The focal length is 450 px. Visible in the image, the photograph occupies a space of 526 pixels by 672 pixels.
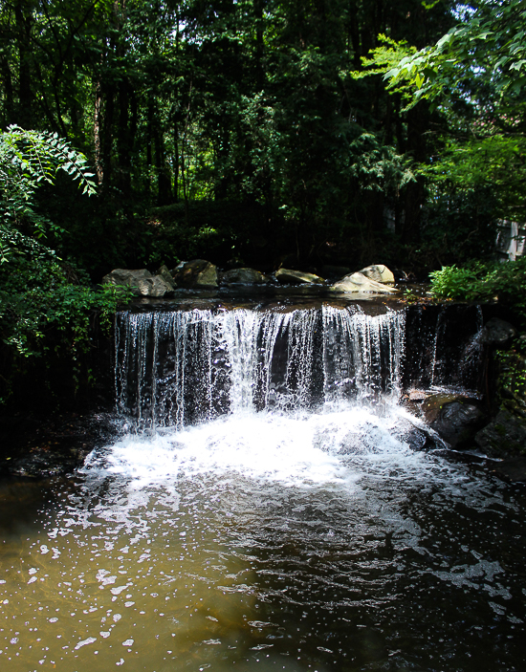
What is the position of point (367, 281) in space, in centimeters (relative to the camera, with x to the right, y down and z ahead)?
(253, -131, 1089)

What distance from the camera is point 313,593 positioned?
12.0 ft

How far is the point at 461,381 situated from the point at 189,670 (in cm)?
621

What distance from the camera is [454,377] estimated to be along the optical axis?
25.2 ft

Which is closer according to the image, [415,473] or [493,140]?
[415,473]

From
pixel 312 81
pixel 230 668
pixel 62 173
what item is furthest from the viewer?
pixel 312 81

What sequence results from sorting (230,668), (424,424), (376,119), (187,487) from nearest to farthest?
(230,668), (187,487), (424,424), (376,119)

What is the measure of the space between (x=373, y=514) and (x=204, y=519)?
1774 mm

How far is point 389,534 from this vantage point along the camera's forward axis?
444 centimetres

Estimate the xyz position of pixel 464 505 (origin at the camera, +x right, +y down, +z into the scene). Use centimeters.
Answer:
(220, 185, 493)

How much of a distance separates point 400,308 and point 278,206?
6.97 metres

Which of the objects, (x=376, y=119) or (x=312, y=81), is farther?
(x=376, y=119)

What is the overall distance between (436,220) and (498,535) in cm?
1151

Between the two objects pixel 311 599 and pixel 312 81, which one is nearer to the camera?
pixel 311 599

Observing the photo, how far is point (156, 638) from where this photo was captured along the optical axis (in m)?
3.18

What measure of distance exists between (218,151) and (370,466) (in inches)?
411

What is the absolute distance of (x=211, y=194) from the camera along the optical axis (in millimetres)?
16297

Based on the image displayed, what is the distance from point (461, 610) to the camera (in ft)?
11.5

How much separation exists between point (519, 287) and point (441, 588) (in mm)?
5278

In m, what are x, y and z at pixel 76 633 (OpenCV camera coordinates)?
(-1.33, 2.12, 3.22)

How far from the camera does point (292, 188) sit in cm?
1255

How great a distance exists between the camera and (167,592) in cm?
362

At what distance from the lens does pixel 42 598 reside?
3543 millimetres
